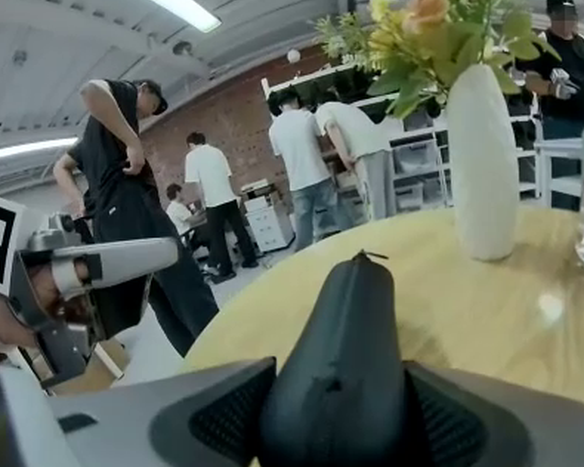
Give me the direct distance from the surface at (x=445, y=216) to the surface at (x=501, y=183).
19.8 cm

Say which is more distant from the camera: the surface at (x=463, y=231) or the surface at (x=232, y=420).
The surface at (x=463, y=231)

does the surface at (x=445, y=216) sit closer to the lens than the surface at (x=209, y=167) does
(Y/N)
Y

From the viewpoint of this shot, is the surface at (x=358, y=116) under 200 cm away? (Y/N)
Y

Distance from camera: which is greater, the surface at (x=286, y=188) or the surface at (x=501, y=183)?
The surface at (x=286, y=188)

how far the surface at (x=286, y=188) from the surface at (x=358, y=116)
184.5 cm

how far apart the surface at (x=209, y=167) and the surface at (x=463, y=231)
278.1 cm

